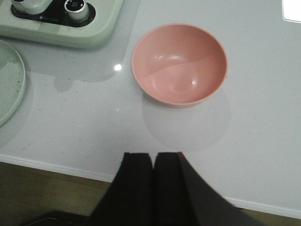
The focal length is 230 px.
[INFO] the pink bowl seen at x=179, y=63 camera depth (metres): 0.366
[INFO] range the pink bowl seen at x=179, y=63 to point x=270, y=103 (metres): 0.153
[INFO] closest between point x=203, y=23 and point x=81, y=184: point x=203, y=23
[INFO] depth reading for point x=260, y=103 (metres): 0.361
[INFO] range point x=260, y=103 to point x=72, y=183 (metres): 0.910
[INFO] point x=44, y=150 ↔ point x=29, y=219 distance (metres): 0.853
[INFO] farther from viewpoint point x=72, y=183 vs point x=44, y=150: point x=72, y=183
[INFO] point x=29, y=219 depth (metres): 0.993
